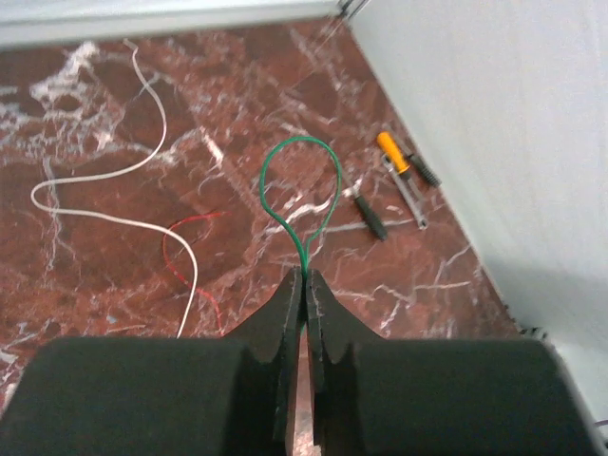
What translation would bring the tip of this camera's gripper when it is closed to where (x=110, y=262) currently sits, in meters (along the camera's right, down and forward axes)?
(-0.175, 0.013, 0.195)

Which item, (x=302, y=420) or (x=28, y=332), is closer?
(x=302, y=420)

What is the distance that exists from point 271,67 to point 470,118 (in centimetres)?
35.1

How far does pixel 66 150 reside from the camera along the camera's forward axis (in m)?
0.351

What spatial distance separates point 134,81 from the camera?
1.341ft

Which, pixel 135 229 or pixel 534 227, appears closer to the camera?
pixel 135 229

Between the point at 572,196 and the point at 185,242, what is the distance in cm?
58.2

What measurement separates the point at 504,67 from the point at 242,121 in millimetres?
413

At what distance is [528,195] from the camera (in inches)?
24.54

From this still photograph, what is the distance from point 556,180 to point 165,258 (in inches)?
23.19

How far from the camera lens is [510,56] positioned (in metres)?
0.555

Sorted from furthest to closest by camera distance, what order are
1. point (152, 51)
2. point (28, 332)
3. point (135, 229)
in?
point (152, 51) > point (135, 229) > point (28, 332)

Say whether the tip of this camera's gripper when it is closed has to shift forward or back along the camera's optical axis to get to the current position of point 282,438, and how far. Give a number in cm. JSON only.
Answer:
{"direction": "back", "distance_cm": 8.4}

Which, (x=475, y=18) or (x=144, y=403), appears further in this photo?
(x=475, y=18)

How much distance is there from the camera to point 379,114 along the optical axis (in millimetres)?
630

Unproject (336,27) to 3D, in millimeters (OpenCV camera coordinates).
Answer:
(54, -348, 637)

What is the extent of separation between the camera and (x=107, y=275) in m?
0.341

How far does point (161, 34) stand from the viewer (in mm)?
445

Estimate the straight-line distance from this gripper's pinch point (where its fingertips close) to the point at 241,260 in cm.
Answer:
27.7

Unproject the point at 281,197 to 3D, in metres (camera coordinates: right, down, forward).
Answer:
(-0.030, -0.041, 0.472)

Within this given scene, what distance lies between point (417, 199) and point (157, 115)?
1.355 feet

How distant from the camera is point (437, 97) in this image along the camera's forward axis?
656 mm

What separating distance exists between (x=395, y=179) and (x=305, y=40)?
26.2cm

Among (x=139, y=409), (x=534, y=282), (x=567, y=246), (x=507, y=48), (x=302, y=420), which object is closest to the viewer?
(x=139, y=409)

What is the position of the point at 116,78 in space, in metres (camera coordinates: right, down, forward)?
(-0.205, -0.163, 0.399)

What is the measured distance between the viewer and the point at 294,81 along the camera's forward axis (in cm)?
54.5

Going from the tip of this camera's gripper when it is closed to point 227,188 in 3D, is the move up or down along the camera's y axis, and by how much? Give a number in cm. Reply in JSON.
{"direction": "up", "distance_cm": 6.5}
